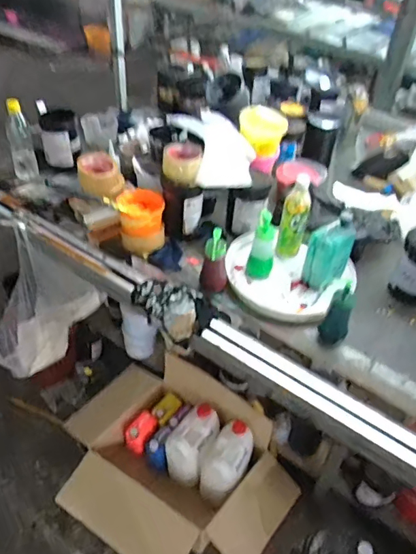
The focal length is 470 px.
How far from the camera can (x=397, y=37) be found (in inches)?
80.08

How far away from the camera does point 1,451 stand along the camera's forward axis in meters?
1.600

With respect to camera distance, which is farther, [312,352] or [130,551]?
[130,551]

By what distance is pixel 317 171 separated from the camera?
1.310 meters

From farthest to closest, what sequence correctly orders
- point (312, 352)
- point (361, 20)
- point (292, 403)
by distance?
point (361, 20), point (312, 352), point (292, 403)

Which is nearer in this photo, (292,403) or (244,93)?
(292,403)

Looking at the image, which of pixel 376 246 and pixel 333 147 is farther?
pixel 333 147

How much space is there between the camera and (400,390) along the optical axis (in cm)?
90.6

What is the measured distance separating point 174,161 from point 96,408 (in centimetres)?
92.1

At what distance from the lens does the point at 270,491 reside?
1.447 meters

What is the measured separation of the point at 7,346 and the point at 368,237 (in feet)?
3.206

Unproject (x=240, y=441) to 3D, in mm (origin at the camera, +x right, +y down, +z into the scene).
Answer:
(96, 494, 1402)

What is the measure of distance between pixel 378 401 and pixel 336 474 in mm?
538

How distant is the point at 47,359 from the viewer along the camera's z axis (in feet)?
4.427

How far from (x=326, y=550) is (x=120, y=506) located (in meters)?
0.585

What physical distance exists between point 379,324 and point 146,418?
2.738ft

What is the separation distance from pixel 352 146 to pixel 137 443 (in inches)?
48.69

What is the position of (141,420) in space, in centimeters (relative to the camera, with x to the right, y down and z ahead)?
(-21.7, 46.9, 153.3)

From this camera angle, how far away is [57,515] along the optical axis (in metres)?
1.454

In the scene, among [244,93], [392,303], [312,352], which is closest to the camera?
[312,352]

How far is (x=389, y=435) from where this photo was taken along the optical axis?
0.787 meters

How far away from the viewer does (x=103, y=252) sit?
43.33 inches

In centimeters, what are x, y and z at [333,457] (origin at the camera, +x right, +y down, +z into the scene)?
(36.3, 51.8, 133.2)
